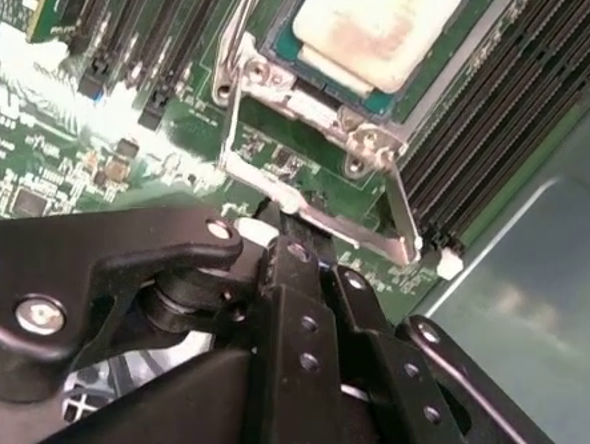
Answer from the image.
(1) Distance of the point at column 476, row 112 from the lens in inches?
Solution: 7.7 inches.
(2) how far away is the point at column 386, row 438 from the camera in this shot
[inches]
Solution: 3.2 inches.
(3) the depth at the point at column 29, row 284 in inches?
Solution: 2.8 inches.
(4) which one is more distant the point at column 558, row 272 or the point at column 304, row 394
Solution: The point at column 558, row 272.
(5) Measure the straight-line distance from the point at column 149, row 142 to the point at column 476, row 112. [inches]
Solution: 4.6 inches.
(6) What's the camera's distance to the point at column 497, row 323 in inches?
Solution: 7.8 inches.
